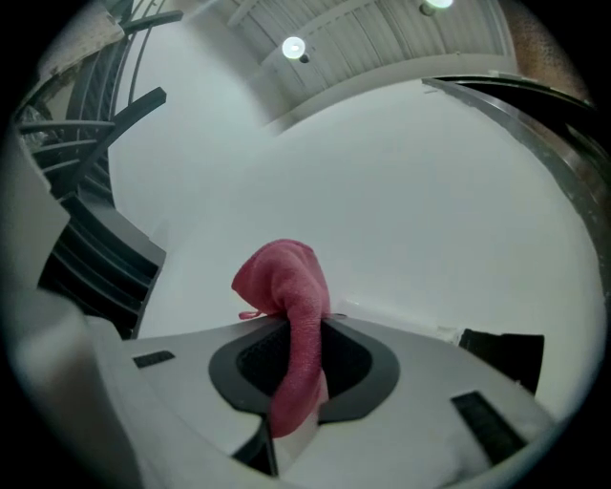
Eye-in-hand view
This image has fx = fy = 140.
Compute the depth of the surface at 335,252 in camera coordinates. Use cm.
Around 15.2 cm.
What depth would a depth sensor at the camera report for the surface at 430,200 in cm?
Around 12.3 cm.
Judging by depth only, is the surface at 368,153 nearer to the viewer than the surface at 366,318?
No.
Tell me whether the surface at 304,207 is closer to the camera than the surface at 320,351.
No.
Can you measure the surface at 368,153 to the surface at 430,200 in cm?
Around 16.2 cm.
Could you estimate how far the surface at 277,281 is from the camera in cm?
Around 9.8 cm.
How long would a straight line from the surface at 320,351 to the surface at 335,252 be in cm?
Around 9.6 cm.
